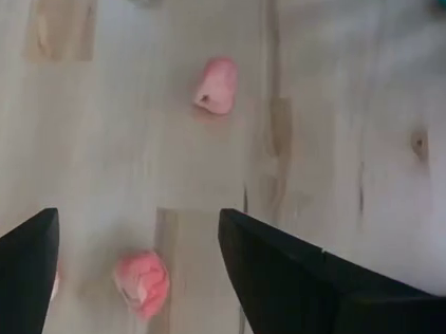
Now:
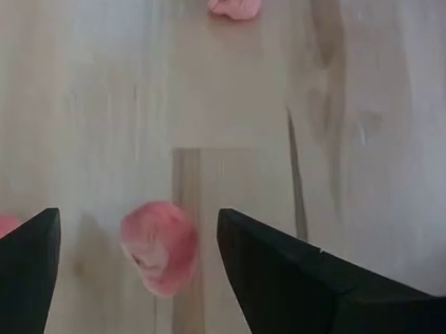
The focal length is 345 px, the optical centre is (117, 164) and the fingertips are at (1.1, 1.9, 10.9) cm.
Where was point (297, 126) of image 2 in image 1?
[250, 199]
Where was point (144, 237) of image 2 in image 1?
[131, 279]
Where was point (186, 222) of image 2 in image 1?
[161, 270]
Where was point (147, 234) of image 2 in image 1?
[133, 277]
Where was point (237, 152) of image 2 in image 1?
[204, 216]
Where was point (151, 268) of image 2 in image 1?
[134, 300]
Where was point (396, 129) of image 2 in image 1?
[320, 209]
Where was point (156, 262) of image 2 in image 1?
[138, 296]
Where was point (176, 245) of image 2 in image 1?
[152, 286]
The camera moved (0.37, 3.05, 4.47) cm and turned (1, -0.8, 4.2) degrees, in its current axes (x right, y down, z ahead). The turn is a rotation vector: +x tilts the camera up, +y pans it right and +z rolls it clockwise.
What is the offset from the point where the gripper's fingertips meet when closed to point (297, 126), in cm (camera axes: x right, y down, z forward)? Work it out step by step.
In image 1: (250, 199)
Lens distortion: small
With the camera's turn undone = (250, 199) rotated by (-1, 0.8, -4.2) degrees = (258, 195)
Shift in y = 195 − 126 = 69 px
Pixels from centre = 195 − 164 = 31 px
Depth = (focal length × move down − pixels from centre × move ahead) ÷ shift = (345 × 3.05 − 31 × 4.47) ÷ 69 = (1052.25 − 138.57) ÷ 69 = 913.68 ÷ 69 = 13.2 cm
Right of the camera = (x − centre x) × depth ÷ focal length = (297 − 117) × 13.2 ÷ 345 = 6.9 cm
Down from the camera = (y − centre y) × depth ÷ focal length = (126 − 164) × 13.2 ÷ 345 = -1.5 cm
Offset = (right, down, depth) − fingertips = (6.9, -1.5, 13.2) − (1.1, 1.9, 10.9) = (5.8, -3.4, 2.3) cm
Would the fingertips close on that exact spot? no
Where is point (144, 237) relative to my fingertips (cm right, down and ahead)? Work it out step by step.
In image 1: (131, 279)
Lens distortion: small
With the camera's turn undone = (131, 279) rotated by (-1, 0.8, -4.2) degrees = (145, 284)
Shift in y = 284 − 237 = 47 px
Pixels from centre = 284 − 164 = 120 px
Depth = (focal length × move down − pixels from centre × move ahead) ÷ shift = (345 × 3.05 − 120 × 4.47) ÷ 47 = (1052.25 − 536.4) ÷ 47 = 515.85 ÷ 47 = 11.0 cm
Right of the camera = (x − centre x) × depth ÷ focal length = (144 − 117) × 11.0 ÷ 345 = 0.9 cm
Down from the camera = (y − centre y) × depth ÷ focal length = (237 − 164) × 11.0 ÷ 345 = 2.3 cm
Offset = (right, down, depth) − fingertips = (0.9, 2.3, 11.0) − (1.1, 1.9, 10.9) = (-0.2, 0.4, 0.1) cm
Would the fingertips close on that exact spot? yes
